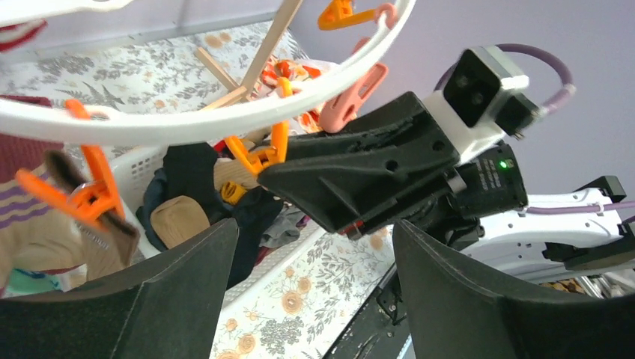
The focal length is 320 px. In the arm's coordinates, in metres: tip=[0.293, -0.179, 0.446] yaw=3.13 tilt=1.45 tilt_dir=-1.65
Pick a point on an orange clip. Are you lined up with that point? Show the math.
Orange clip: pixel (84, 200)
Where the gripper would land if it went straight down: (165, 329)
Offset right in the image ≈ -0.093 m
Offset up in the image ≈ 0.003 m
Image right, in the arm's axes = (cos(yaw), sin(yaw)) = (cos(3.13), sin(3.13)) = (-1.000, 0.012)
Image up, in the arm's axes = (-sin(yaw), cos(yaw)) = (-0.012, -1.000)
Move = offset right × image right + offset up × image up = -0.093 × (-1.000, 0.012) + 0.003 × (-0.012, -1.000) = (0.093, -0.004) m
Target = tip + move = (0.293, -0.179) + (0.093, -0.004) = (0.386, -0.183) m
Distance to move = √(0.093² + (-0.004)²) = 0.093 m
Lined up (within 0.02 m)? 0.093 ≥ 0.02, so no
